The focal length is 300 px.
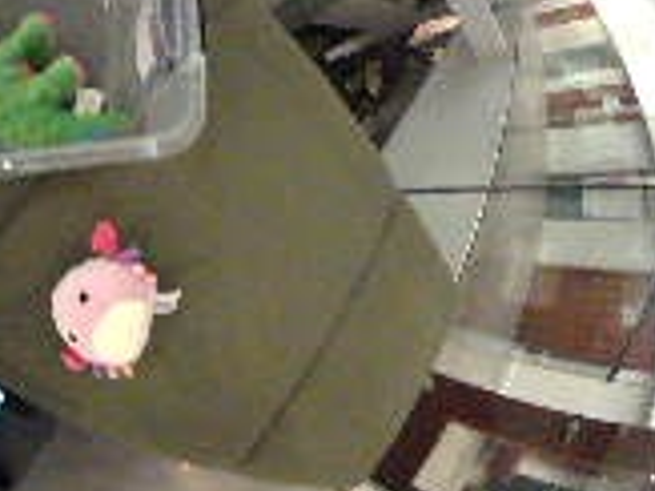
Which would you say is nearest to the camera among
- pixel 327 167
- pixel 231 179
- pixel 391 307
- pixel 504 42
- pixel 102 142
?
pixel 102 142

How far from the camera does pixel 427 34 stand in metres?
5.023

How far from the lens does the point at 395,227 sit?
29.33 inches

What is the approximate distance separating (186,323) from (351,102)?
5.452m

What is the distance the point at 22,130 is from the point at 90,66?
14.5cm

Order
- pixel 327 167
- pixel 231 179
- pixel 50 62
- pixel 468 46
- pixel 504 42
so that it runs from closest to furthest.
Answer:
pixel 50 62 < pixel 231 179 < pixel 327 167 < pixel 504 42 < pixel 468 46

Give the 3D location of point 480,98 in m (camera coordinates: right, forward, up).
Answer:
(2.096, 3.563, 1.832)

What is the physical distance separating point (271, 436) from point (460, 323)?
6.694ft

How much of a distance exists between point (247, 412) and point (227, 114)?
520 millimetres

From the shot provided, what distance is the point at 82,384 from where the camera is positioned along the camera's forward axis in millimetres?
309

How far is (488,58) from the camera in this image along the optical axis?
13.123 ft

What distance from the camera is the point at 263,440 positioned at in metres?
0.542

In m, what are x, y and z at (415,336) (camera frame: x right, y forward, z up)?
(0.262, 0.877, -0.263)

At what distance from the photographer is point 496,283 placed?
2317mm

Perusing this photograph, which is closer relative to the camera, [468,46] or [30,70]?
[30,70]

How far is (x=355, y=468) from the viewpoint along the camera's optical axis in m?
0.787

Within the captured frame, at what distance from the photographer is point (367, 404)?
760mm

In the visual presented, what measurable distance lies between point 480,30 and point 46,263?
5.593m

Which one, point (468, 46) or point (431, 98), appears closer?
point (431, 98)

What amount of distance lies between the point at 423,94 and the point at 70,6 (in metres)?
4.833

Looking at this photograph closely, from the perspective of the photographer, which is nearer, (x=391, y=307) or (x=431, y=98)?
(x=391, y=307)

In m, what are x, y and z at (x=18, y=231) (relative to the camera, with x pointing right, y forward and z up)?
(-0.370, 0.243, 0.005)

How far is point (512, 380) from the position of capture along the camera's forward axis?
81.38 inches
